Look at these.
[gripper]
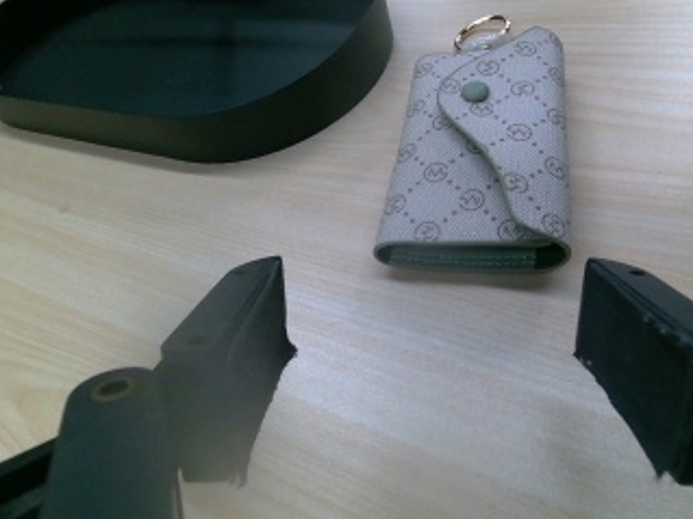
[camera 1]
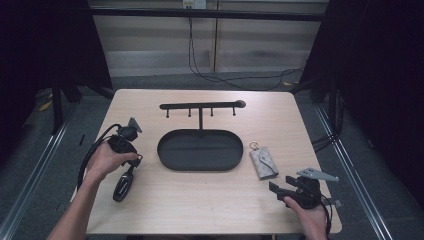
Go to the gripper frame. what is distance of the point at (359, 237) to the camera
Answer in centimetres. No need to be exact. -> 19
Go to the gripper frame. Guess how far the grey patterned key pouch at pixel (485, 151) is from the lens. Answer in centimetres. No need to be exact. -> 15
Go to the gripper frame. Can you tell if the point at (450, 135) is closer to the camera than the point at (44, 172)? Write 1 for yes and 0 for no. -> 1
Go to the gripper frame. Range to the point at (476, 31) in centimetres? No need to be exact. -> 24
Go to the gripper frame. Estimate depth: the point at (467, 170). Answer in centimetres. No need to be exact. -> 16
